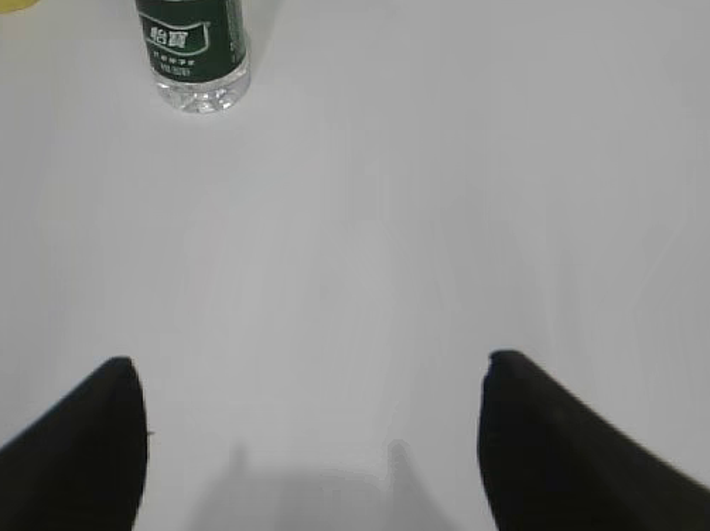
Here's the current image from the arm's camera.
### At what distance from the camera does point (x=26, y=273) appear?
34.4 cm.

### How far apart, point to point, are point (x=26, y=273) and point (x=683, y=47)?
41.1 cm.

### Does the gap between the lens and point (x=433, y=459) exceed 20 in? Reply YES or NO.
NO.

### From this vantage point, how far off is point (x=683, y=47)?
44.9 cm.

